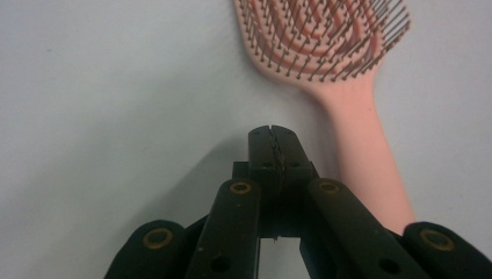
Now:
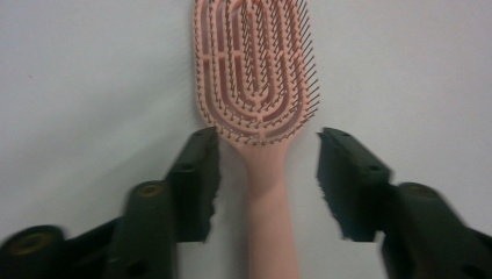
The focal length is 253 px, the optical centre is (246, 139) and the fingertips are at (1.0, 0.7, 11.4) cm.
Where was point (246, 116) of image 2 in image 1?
[314, 52]
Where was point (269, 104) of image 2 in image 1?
[339, 33]
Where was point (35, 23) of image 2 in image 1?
out of view
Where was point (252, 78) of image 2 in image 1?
[311, 11]
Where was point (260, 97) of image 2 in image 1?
[325, 28]
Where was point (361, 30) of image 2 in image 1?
out of view
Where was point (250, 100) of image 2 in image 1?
[314, 34]
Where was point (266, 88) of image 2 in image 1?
[330, 19]
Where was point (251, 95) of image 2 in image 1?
[314, 29]
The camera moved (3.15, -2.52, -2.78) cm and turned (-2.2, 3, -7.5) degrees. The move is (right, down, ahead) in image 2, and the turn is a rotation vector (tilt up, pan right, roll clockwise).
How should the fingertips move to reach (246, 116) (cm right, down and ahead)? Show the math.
In image 1: (314, 52)
Lens distortion: small
Without the rotation = (314, 52) rotated by (2.2, -3, 7.5) degrees = (312, 51)
Shift in x = 312 - 246 = 66 px
Pixels from centre = 312 - 246 = 66 px
Depth = (focal length * move right - pixels from centre * move ahead) / shift = (253 * 3.15 - 66 * (-2.78)) / 66 = (796.95 - (-183.48)) / 66 = 980.43 / 66 = 14.9 cm
Right of the camera = (x - centre x) * depth / focal length = (246 - 246) * 14.9 / 253 = 0.0 cm
Down from the camera = (y - centre y) * depth / focal length = (116 - 139) * 14.9 / 253 = -1.4 cm
Offset = (right, down, depth) - fingertips = (0.0, -1.4, 14.9) - (1.0, 0.7, 11.4) = (-1.0, -2.1, 3.5) cm
Between the fingers? no
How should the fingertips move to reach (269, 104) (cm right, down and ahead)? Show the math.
In image 1: (339, 33)
Lens distortion: small
Without the rotation = (339, 33) rotated by (2.2, -3, 7.5) degrees = (339, 36)
Shift in x = 339 - 269 = 70 px
Pixels from centre = 339 - 246 = 93 px
Depth = (focal length * move right - pixels from centre * move ahead) / shift = (253 * 3.15 - 93 * (-2.78)) / 70 = (796.95 - (-258.54)) / 70 = 1055.49 / 70 = 15.1 cm
Right of the camera = (x - centre x) * depth / focal length = (269 - 246) * 15.1 / 253 = 1.4 cm
Down from the camera = (y - centre y) * depth / focal length = (104 - 139) * 15.1 / 253 = -2.1 cm
Offset = (right, down, depth) - fingertips = (1.4, -2.1, 15.1) - (1.0, 0.7, 11.4) = (0.4, -2.8, 3.7) cm
Between the fingers? no
